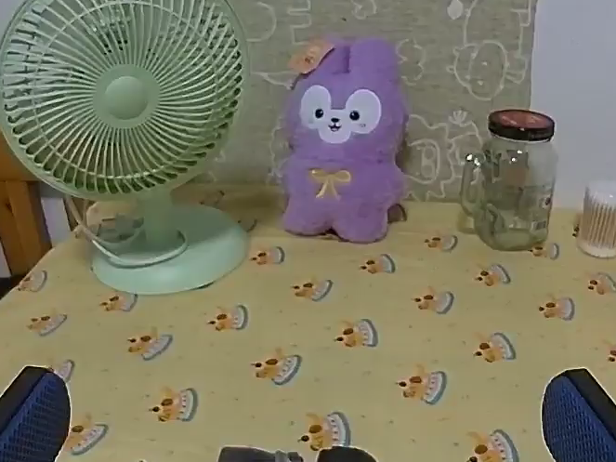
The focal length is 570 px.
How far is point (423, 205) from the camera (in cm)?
69.7
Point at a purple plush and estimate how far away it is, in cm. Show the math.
Position in the image: (347, 108)
Endpoints: (342, 238), (347, 41)
Apparent size = sqrt((347 - 342)^2 + (238 - 41)^2) = 197 px
Actual size: about 22.1 cm
Depth = focal length * actual size / apparent size = 570 * 22.1 / 197 = 63.9 cm
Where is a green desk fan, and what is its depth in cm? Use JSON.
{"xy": [120, 70], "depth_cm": 41.2}
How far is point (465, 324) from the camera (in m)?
0.484
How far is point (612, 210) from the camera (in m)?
0.542
